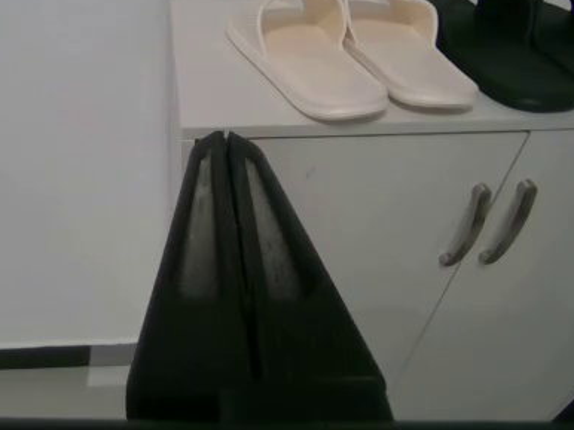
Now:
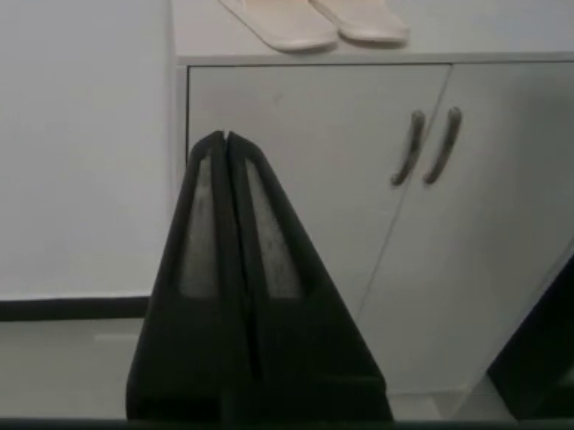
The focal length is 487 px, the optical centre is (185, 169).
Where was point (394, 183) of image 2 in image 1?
[445, 263]
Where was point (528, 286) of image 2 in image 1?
out of view
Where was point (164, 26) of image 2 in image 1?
[164, 59]
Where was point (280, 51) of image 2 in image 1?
[314, 119]
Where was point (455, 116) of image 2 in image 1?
[528, 191]
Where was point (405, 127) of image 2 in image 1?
[464, 202]
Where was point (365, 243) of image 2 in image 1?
[403, 325]
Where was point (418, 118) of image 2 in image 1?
[482, 192]
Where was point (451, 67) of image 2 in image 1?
[527, 135]
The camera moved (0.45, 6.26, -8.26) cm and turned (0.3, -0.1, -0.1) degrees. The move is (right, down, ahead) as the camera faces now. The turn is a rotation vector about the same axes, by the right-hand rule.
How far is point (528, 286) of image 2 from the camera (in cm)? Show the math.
Same point in image 1: out of view, so can't triangulate
Depth ≈ 56.9 cm
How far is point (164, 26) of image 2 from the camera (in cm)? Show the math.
Same point in image 1: (164, 59)
Lens distortion: small
With the camera's turn undone = (164, 59) rotated by (-0.3, 0.1, 0.1) degrees = (165, 62)
Disparity in y = 62 − 26 = 36 px
Pixels from centre = 62 − 169 = -107 px
Depth = (focal length × move down − pixels from centre × move ahead) / disparity = (487 × 6.26 − (-107) × (-8.26)) / 36 = (3048.62 − 883.82) / 36 = 2164.8 / 36 = 60.1 cm
